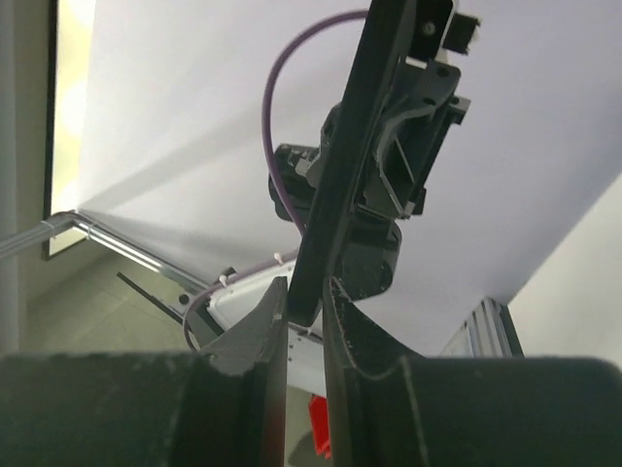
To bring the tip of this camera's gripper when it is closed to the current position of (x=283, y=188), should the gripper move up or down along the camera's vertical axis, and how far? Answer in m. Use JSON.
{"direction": "up", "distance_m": 0.059}

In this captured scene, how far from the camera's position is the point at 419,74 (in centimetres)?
22.1

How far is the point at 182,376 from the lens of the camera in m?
0.035

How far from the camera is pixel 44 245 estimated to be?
2632 mm

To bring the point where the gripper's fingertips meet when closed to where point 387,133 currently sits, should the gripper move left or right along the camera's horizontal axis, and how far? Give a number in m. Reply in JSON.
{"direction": "right", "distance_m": 0.037}

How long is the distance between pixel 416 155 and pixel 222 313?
1.005 ft

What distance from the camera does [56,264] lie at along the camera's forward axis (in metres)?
2.936

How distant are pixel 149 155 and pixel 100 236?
25.5 cm

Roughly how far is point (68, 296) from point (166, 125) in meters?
2.969

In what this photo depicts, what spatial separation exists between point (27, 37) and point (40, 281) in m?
1.891

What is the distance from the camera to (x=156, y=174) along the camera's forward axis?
0.815 meters

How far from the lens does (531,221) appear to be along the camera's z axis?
0.658 meters

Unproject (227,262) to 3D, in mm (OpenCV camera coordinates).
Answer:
(-192, 54, 867)

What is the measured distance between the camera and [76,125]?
2124 mm

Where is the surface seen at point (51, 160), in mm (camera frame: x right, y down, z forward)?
(-1533, -461, 2214)

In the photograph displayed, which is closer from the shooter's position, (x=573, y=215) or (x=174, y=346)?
(x=573, y=215)

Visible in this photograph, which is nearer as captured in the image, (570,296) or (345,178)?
(345,178)

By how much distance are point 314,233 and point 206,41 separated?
64.7 centimetres

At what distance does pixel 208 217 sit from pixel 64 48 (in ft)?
5.792

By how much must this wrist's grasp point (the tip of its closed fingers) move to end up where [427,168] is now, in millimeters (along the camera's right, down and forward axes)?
(72, -60, 83)

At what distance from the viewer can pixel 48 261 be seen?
2.808 metres

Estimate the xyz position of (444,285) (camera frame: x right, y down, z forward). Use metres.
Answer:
(0.264, 0.094, 0.753)

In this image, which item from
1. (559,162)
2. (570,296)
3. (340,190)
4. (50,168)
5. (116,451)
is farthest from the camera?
(50,168)

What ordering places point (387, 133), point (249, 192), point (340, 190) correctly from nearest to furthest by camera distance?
point (340, 190)
point (387, 133)
point (249, 192)

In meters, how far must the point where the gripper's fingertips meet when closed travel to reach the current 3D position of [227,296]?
0.301

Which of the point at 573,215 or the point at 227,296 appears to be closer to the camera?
the point at 227,296

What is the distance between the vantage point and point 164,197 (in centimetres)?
83.7
